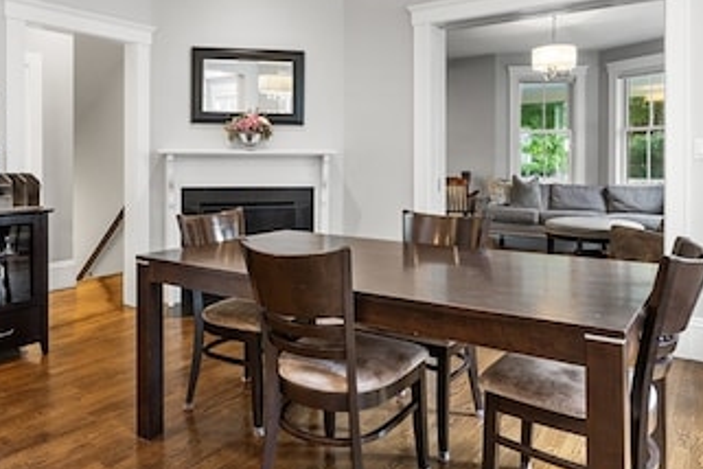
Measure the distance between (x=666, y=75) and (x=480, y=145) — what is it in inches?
198

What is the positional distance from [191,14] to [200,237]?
2386 millimetres

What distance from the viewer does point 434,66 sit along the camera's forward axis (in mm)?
4353

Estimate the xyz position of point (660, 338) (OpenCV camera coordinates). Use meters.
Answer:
(0.78, 0.25, 1.60)

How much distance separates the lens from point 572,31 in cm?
688

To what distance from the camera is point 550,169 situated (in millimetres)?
8303

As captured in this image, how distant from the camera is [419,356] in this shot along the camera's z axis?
6.87ft

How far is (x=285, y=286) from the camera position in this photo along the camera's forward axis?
1.78 meters

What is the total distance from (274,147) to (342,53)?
0.95 m

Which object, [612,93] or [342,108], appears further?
[612,93]

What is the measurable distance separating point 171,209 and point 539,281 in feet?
10.6

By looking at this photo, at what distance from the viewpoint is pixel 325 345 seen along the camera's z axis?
1924mm

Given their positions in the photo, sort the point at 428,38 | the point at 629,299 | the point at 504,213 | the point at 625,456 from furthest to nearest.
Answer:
the point at 504,213 → the point at 428,38 → the point at 629,299 → the point at 625,456

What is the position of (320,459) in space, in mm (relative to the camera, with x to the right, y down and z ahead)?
(-124, 835, 2384)

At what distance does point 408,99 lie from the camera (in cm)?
444

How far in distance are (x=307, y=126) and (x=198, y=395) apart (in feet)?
7.90

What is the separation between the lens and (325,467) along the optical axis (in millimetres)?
2321

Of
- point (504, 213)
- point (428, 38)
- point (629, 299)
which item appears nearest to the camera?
point (629, 299)

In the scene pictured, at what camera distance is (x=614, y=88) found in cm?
779

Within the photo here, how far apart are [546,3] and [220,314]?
9.27ft

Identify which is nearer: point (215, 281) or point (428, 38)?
point (215, 281)

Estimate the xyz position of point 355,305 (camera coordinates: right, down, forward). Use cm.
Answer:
(1, 20, 184)

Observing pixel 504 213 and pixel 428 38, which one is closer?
pixel 428 38
